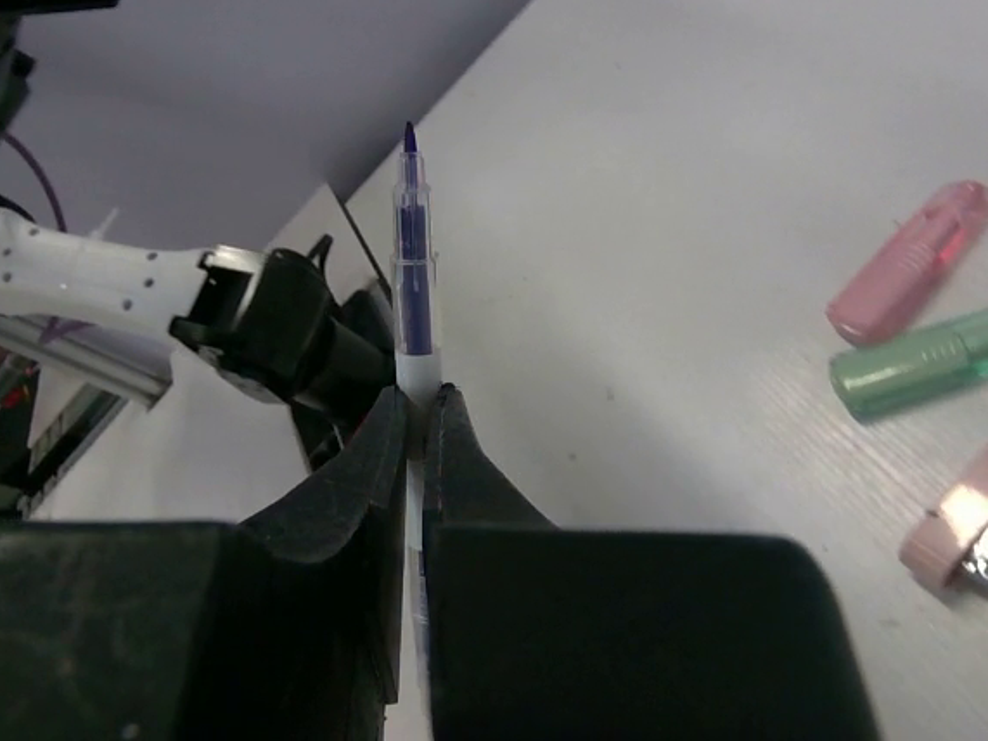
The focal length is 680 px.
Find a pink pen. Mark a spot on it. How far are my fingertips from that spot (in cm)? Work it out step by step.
Where the fingertips would meet: at (422, 407), depth ≈ 14.9 cm
Pink pen: at (893, 286), depth ≈ 29.2 cm
Ahead = object depth − fingertip depth = 29.2 − 14.9 = 14.3 cm
Right of the fingertips ≈ 19.9 cm
Down from the fingertips ≈ -3.4 cm
Distance = √(ahead² + right² + down²) = √(14.3² + 19.9² + (-3.4)²) = 24.7 cm
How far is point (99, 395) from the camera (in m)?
0.870
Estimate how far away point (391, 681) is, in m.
0.086
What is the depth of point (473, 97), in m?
0.622
